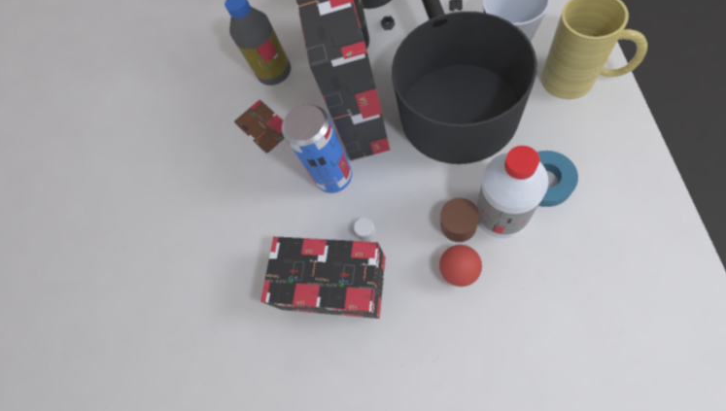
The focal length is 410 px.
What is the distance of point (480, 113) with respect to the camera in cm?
56.1

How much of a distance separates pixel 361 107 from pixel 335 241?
15.6 cm

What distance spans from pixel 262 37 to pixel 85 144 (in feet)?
1.150

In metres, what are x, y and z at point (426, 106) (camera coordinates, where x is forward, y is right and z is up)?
(0.581, 0.090, 0.141)

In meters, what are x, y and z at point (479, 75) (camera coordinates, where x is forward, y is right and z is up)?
(0.584, 0.167, 0.187)

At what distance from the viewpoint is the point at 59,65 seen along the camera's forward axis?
0.754 metres

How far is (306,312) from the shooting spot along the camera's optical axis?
501 mm

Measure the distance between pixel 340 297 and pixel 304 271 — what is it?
0.051 meters

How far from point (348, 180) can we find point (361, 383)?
0.828 feet

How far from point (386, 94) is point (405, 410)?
42.2 cm

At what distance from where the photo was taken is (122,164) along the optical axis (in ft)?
2.109

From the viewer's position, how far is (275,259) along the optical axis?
464mm

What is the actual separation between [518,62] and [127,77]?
0.630 m

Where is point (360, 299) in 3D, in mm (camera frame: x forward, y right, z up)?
(429, -3, -100)

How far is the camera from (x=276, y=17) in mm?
705

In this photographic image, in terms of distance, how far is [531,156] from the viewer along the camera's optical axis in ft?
1.233

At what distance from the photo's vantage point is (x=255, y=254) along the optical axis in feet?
1.790

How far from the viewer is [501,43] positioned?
1.736 feet
